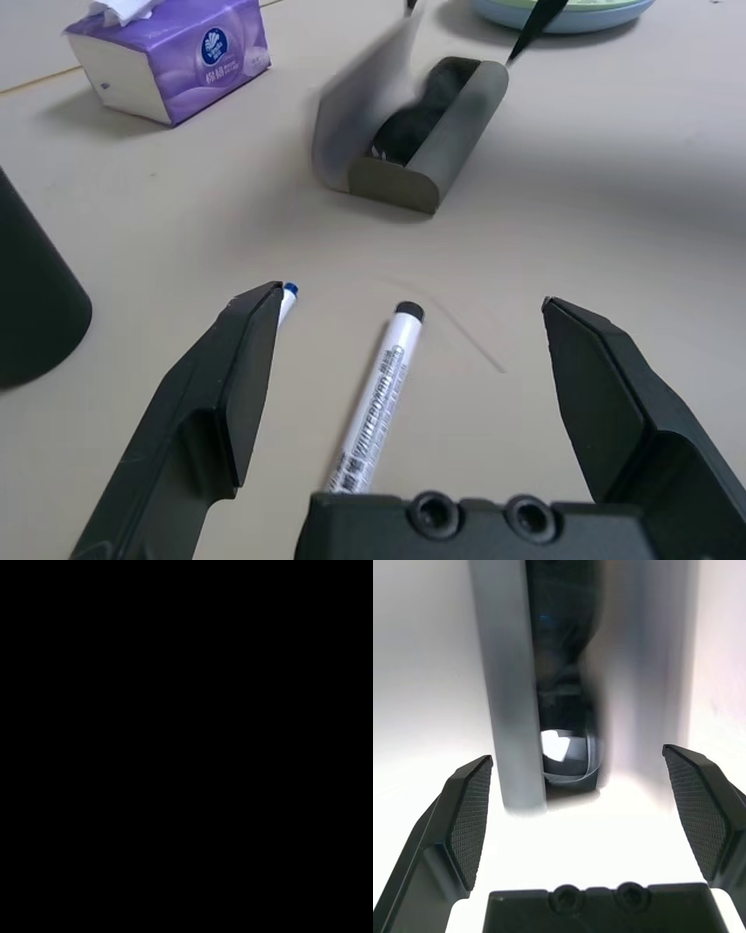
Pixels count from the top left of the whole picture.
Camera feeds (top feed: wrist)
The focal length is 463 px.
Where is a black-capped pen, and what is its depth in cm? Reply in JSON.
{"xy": [379, 402], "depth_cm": 19.1}
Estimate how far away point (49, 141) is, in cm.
36.7
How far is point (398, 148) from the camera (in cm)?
28.6
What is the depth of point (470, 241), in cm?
26.2
